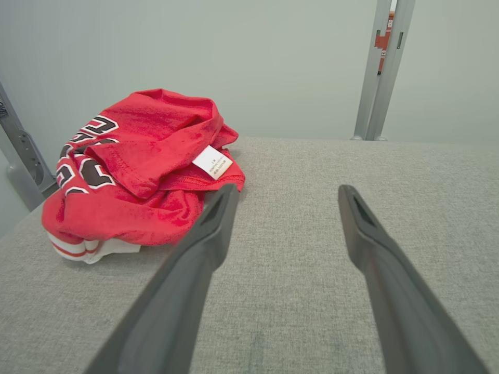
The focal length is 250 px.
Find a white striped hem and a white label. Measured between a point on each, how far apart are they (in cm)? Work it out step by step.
White striped hem: at (82, 248), depth ≈ 18.5 cm
White label: at (212, 162), depth ≈ 25.5 cm
Gap across the image ≈ 10.6 cm
Depth gap = 25.5 - 18.5 = 7.0 cm
Distance = √(gap across the image² + depth gap²) = √(10.6² + 7.0²) = 12.7 cm
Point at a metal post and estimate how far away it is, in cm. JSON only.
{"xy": [386, 74], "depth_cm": 61.4}
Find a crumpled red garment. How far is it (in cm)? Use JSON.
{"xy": [140, 171], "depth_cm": 23.4}
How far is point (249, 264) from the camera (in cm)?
19.7
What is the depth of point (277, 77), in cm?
62.2
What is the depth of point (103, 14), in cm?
55.0
